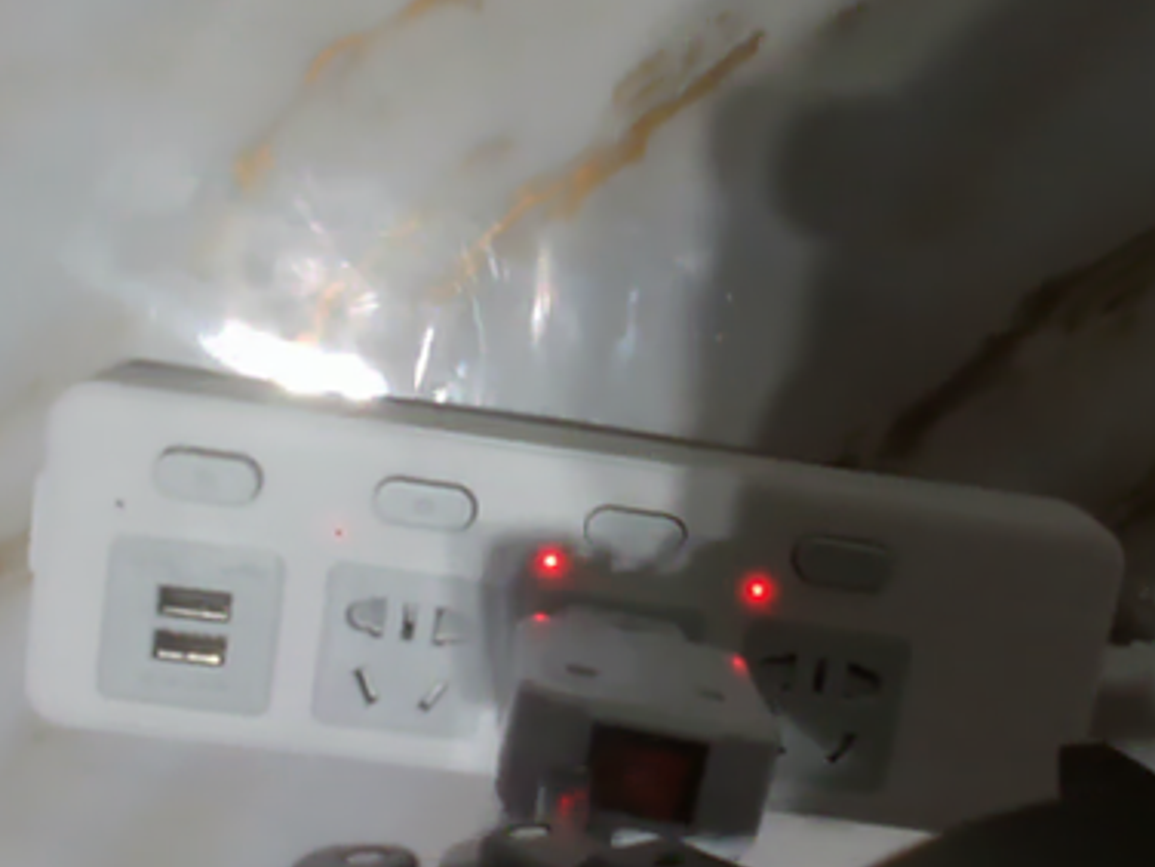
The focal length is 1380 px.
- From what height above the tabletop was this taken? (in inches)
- 12 inches
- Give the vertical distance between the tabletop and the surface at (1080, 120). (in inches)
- 0 inches
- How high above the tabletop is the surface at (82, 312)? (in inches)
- 0 inches
